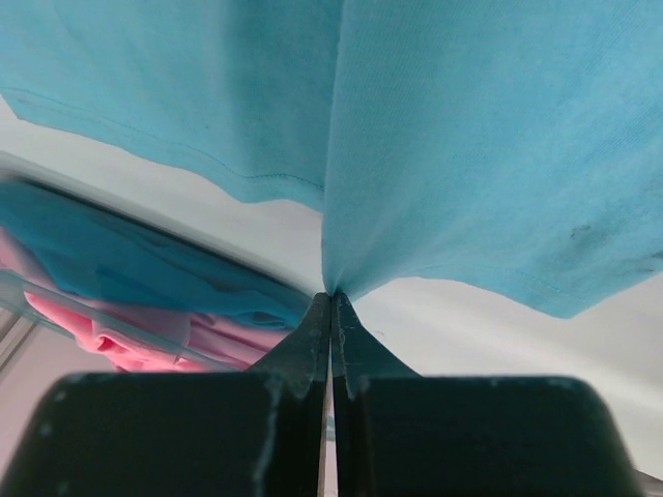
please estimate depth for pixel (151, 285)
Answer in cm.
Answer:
26.2 centimetres
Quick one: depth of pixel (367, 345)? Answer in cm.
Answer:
9.3 centimetres
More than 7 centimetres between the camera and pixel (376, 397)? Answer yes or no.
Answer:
No
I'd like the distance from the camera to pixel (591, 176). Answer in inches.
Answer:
5.2 inches
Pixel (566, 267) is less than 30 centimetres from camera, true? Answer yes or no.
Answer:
Yes
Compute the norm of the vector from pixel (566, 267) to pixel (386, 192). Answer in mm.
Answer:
84 millimetres
